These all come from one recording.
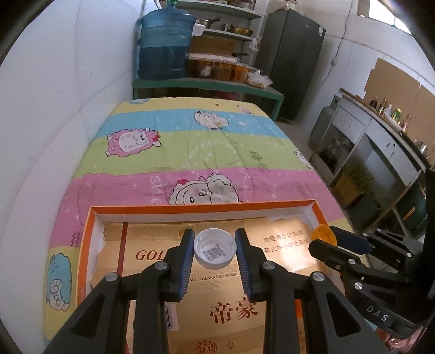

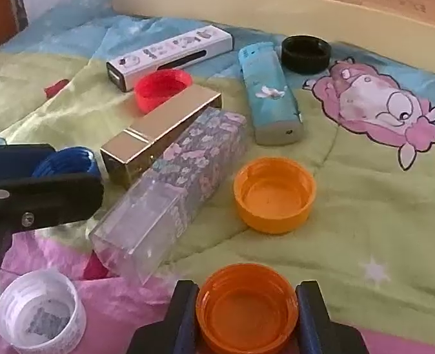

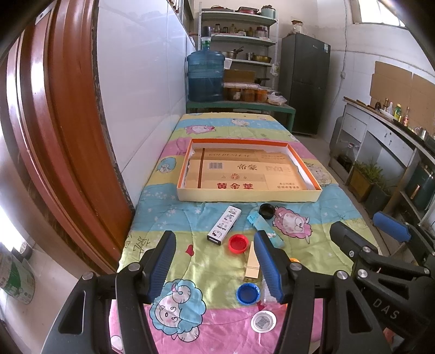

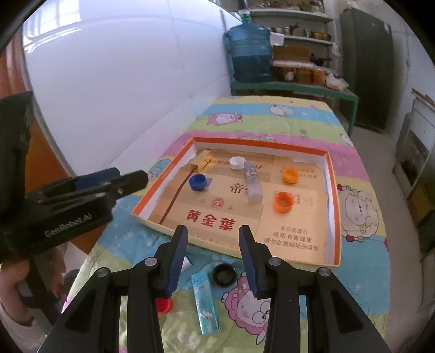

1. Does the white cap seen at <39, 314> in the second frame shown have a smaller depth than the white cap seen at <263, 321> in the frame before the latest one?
yes
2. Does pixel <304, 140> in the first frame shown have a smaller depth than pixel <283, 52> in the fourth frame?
no
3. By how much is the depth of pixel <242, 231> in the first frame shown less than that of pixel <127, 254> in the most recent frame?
112 mm
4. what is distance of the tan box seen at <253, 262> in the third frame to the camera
roughly 210 mm
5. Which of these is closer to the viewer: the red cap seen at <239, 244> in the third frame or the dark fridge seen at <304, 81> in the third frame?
the red cap
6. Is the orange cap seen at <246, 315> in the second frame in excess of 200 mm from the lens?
no
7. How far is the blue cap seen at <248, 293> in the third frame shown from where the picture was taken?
roughly 187 mm
